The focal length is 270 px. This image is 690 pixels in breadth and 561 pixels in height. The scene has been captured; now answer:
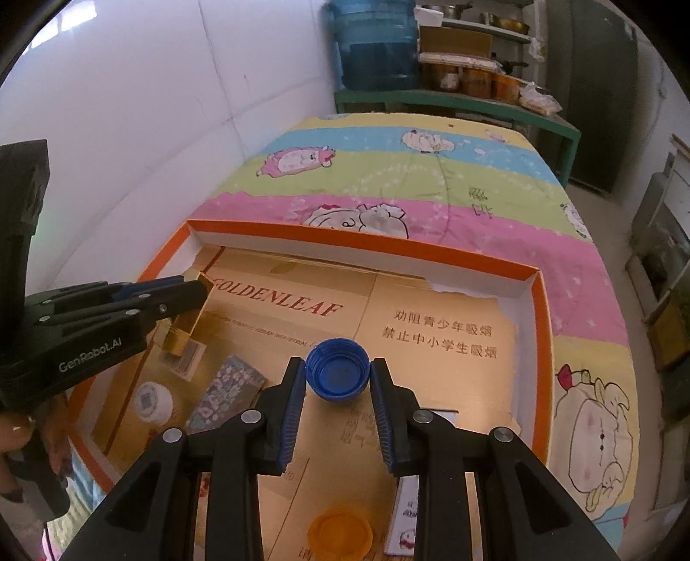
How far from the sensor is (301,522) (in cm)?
9.2

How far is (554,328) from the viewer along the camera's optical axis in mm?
147

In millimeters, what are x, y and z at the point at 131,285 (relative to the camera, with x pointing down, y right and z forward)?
(1, -138, 132)

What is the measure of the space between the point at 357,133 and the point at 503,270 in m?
0.362

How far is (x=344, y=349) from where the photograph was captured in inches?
4.78

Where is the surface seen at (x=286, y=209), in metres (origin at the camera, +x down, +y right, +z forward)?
(-0.075, -0.060, 0.267)

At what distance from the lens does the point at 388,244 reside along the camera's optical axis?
17.5cm

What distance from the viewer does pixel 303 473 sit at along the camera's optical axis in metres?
0.109

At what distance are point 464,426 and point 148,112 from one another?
0.420 m

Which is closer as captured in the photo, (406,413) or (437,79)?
(406,413)

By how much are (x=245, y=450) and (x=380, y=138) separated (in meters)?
0.432

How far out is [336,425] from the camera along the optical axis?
4.89 inches

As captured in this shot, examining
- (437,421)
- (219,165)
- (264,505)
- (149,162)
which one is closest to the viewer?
(437,421)

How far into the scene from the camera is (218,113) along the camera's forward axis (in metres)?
0.318

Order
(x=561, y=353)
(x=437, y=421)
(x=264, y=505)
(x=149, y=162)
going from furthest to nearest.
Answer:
(x=149, y=162), (x=561, y=353), (x=264, y=505), (x=437, y=421)

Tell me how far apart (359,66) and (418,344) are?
88.1 centimetres

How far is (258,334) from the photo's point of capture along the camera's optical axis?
165mm

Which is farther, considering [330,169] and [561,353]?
[330,169]

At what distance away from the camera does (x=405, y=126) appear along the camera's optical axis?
42.3 centimetres

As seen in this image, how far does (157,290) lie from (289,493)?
0.430ft

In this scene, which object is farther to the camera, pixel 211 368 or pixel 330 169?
pixel 330 169

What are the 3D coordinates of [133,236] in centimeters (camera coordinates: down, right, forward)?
(-5.6, -24.5, 23.7)

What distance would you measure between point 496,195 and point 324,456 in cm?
29.4
